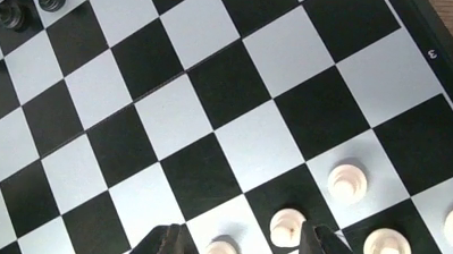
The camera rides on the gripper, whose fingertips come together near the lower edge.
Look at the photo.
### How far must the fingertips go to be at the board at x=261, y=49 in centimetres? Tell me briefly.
The board at x=261, y=49 sits 12.3 centimeters from the gripper's fingertips.

